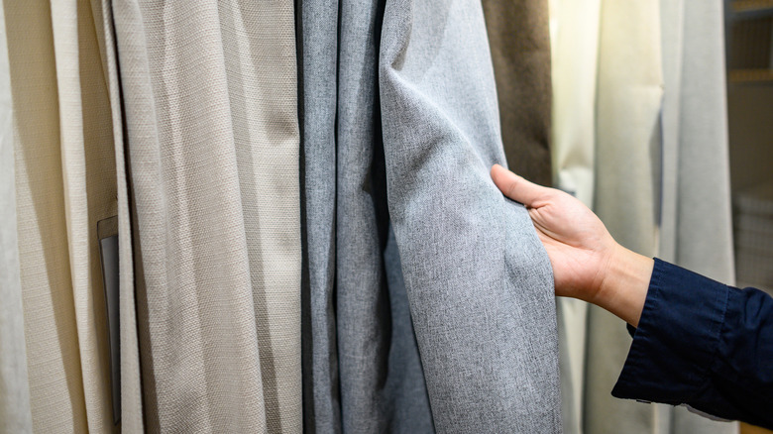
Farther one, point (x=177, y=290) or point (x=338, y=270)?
point (x=338, y=270)

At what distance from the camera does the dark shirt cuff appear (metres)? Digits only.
0.453

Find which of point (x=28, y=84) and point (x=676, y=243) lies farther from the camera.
point (x=676, y=243)

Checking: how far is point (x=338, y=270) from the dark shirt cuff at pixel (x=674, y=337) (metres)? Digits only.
0.279

